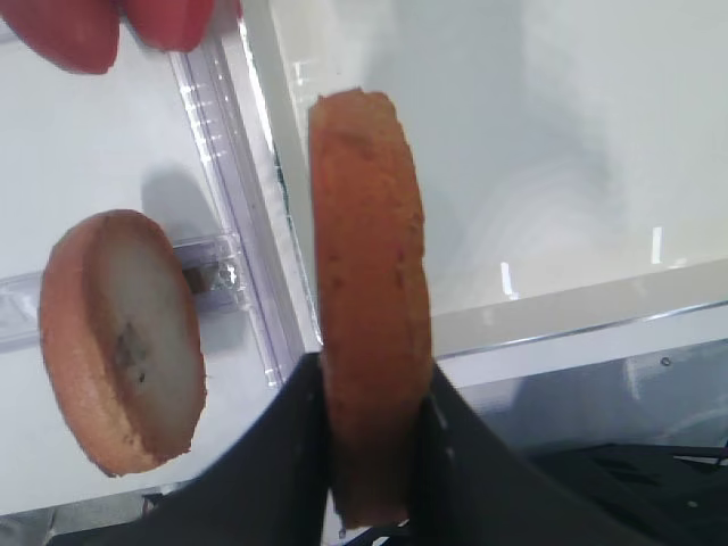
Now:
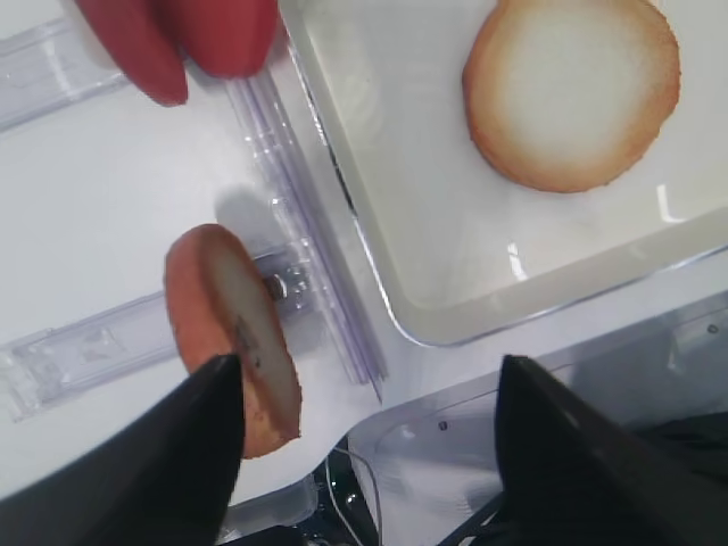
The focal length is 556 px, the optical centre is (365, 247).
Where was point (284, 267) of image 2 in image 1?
[210, 261]
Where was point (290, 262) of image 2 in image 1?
[217, 256]
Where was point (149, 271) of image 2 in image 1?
hidden
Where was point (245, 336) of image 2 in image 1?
[130, 346]
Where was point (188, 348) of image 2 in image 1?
[53, 362]
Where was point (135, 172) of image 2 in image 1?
[59, 131]
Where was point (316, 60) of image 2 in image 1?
[274, 42]
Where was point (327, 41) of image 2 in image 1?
[288, 22]
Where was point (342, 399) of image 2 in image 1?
[258, 400]
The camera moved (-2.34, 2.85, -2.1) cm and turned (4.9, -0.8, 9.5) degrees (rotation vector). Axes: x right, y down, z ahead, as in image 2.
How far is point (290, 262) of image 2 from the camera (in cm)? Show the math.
Same point in image 1: (217, 256)
Lens distortion: small
Corrected for the turn = (217, 256) rotated by (-4.9, 0.8, -9.5) degrees = (232, 327)
Parallax in y = 327 - 262 = 65 px
Pixels from centre = 327 - 247 = 80 px
Depth = (focal length * move down - pixels from centre * move ahead) / parallax = (556 * 2.85 - 80 * (-2.1)) / 65 = (1584.6 - (-168)) / 65 = 1752.6 / 65 = 27.0 cm
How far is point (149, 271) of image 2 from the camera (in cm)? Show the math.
Same point in image 1: hidden, so can't triangulate
Estimated depth ≈ 27.5 cm
